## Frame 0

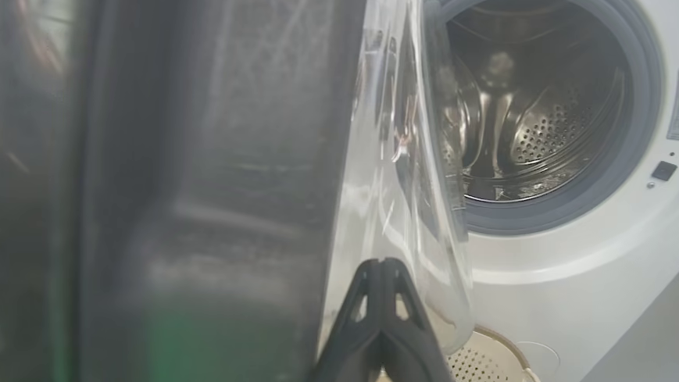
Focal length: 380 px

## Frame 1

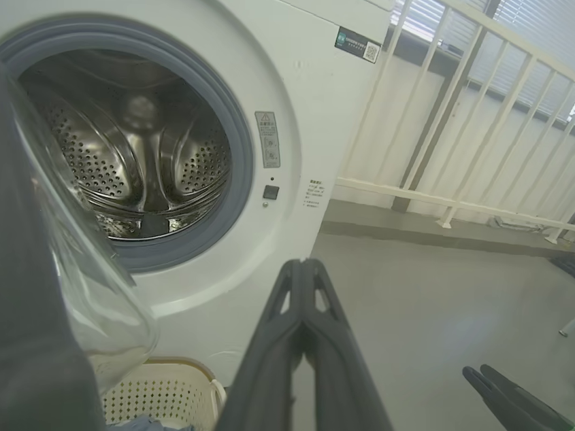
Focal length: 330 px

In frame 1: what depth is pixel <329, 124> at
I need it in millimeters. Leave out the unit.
463
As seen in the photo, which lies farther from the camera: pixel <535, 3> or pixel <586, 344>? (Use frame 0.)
pixel <586, 344>
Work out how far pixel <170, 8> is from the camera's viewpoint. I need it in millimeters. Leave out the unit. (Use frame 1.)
348
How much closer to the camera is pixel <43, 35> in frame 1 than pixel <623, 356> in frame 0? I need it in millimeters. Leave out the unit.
380
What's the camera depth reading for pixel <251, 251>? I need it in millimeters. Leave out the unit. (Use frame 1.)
535
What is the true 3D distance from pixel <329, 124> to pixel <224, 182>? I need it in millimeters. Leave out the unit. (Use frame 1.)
164
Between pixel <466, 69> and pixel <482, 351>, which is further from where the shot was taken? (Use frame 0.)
pixel <482, 351>
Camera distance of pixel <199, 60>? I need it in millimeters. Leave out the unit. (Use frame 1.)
385
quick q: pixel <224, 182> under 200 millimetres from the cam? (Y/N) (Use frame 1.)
N
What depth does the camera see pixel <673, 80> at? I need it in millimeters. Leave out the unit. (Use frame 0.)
358
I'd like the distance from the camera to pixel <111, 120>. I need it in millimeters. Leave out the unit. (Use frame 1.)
414
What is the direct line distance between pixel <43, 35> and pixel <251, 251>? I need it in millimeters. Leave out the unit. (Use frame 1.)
357
